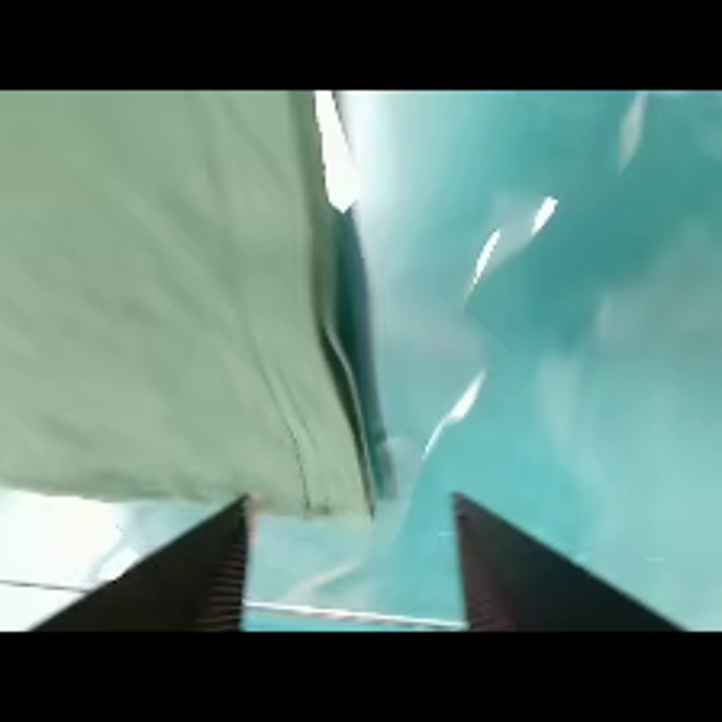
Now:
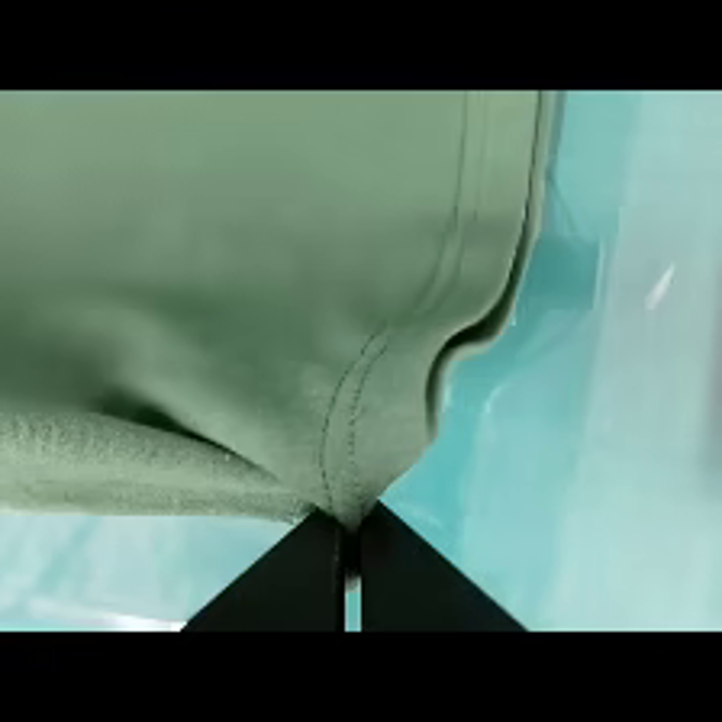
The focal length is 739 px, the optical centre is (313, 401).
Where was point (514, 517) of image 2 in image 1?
[525, 429]
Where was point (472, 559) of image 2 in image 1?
[483, 486]
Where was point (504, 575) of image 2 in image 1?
[534, 500]
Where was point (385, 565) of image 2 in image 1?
on the gripper
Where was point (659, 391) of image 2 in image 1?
out of view
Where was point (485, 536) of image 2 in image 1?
[491, 457]
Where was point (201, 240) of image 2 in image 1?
out of view
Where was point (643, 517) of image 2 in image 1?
out of view
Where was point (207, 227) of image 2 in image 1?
out of view
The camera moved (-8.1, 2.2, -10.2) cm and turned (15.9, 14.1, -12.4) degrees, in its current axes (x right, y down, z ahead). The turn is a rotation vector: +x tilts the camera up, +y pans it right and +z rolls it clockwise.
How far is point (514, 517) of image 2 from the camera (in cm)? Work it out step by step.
Same point in image 1: (525, 429)
Lens distortion: small
Corrected for the turn = (525, 429) rotated by (-15.9, -14.1, 12.4) degrees = (311, 663)
Shift in x = 311 - 514 = -203 px
Pixels from centre = 311 - 313 = -2 px
Depth = (focal length × move right - pixels from centre × move ahead) / shift = (739 × (-8.1) - (-2) × (-10.2)) / (-203) = (-5985.9 - 20.4) / (-203) = -6006.3 / (-203) = 29.6 cm
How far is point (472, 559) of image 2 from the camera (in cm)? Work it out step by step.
Same point in image 1: (483, 486)
Lens distortion: small
Corrected for the turn = (483, 486) rotated by (-15.9, -14.1, 12.4) degrees = (258, 719)
Shift in x = 258 - 472 = -214 px
Pixels from centre = 258 - 313 = -55 px
Depth = (focal length × move right - pixels from centre × move ahead) / shift = (739 × (-8.1) - (-55) × (-10.2)) / (-214) = (-5985.9 - 561) / (-214) = -6546.9 / (-214) = 30.6 cm
